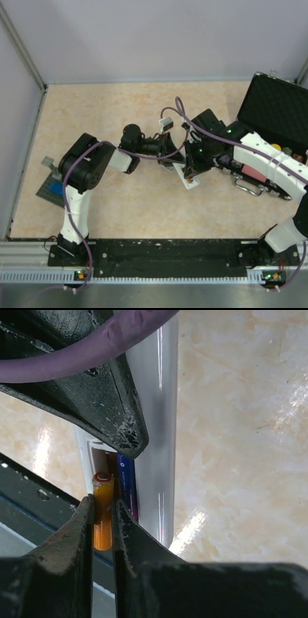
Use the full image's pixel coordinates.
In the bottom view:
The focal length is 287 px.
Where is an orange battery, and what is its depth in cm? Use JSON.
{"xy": [102, 519], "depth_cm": 13.8}
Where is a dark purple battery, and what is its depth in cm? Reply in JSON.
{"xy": [127, 486], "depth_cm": 13.5}
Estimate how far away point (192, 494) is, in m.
0.290
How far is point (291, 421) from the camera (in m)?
0.221
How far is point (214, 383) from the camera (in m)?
0.230
